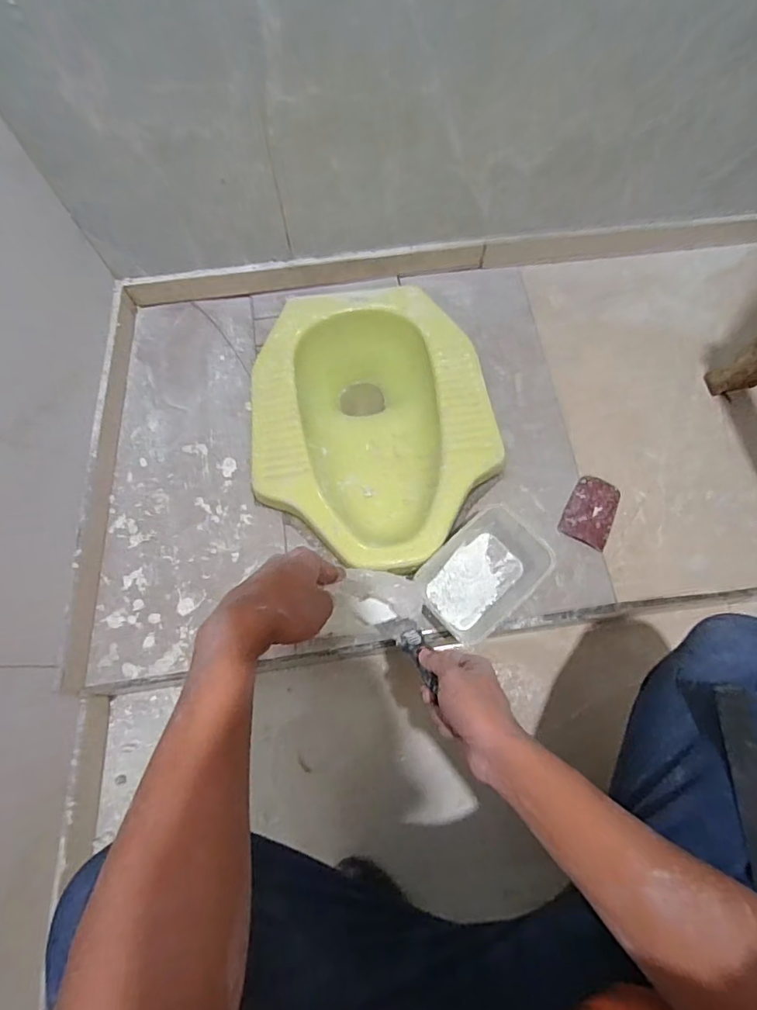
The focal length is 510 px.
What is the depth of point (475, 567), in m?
0.663
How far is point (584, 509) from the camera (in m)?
0.739
